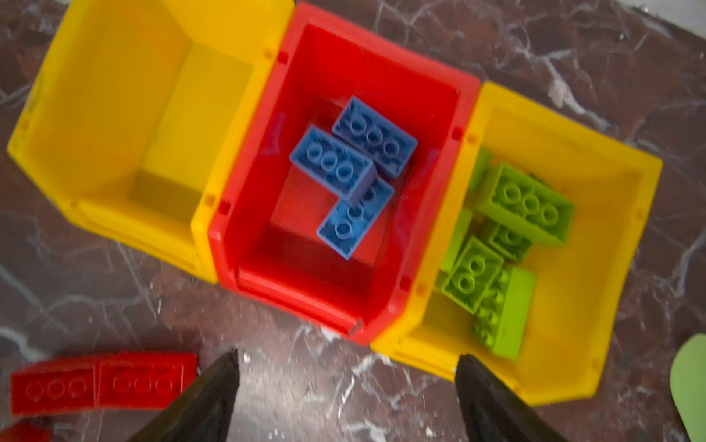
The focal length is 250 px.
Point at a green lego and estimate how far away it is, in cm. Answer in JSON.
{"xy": [516, 200], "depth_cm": 18.0}
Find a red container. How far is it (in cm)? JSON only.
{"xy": [275, 255], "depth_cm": 21.7}
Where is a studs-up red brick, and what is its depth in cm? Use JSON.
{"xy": [128, 381], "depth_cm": 19.4}
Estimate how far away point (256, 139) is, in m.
0.14
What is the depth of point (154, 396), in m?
0.19
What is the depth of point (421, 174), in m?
0.17
